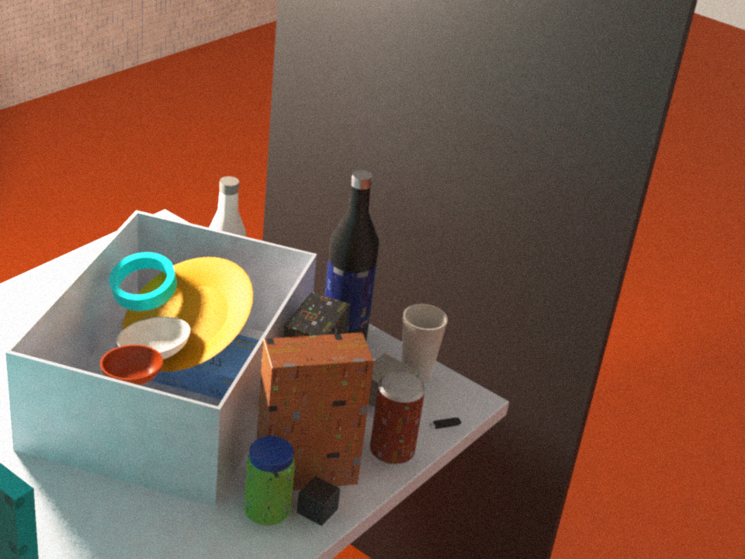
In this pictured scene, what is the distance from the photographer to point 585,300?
207.1 centimetres

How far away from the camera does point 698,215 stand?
4.25 metres

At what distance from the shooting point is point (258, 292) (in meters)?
1.91

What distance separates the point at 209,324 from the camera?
1.75 meters

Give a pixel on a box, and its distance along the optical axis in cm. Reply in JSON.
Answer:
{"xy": [317, 403], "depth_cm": 157.6}

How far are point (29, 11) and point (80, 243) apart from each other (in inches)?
42.53

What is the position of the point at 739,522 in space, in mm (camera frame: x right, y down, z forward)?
(902, 599, 2960)

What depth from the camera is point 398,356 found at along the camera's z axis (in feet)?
6.35

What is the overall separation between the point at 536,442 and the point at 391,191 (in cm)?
54.8

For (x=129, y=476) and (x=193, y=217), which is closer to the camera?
(x=129, y=476)

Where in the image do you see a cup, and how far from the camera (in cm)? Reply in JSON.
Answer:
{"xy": [422, 338], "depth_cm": 182.1}

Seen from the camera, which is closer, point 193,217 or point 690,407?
point 690,407

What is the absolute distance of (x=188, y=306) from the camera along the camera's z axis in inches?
70.17

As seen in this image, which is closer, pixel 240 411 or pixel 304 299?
pixel 240 411

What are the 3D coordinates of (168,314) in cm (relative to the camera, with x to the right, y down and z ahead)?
(-30.3, 5.2, 178.5)

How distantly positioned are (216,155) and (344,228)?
2.50 m

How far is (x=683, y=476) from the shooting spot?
308.3 centimetres

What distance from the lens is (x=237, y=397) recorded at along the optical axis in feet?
5.22

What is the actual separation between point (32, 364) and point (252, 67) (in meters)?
3.48
